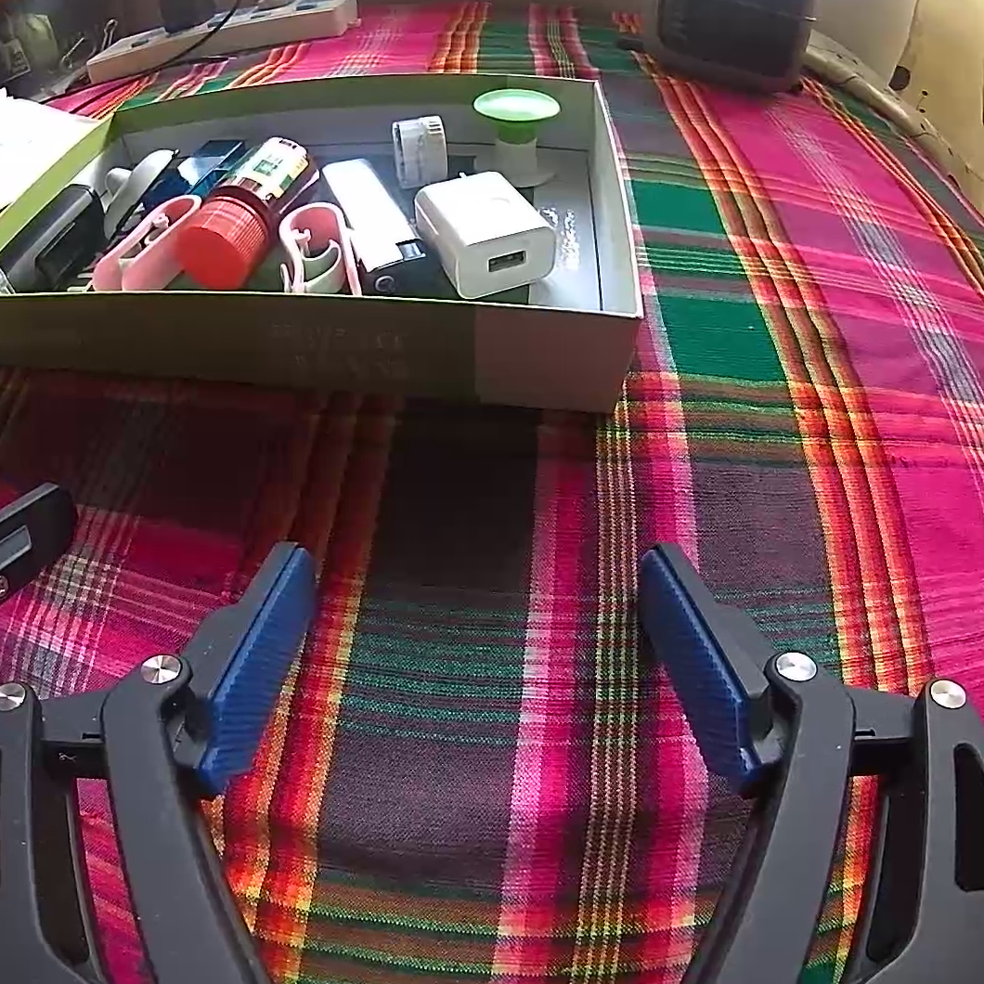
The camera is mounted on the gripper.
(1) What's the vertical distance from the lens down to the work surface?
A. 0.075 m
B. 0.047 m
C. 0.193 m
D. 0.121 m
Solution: D
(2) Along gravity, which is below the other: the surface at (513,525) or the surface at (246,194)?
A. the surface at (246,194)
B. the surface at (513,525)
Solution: B
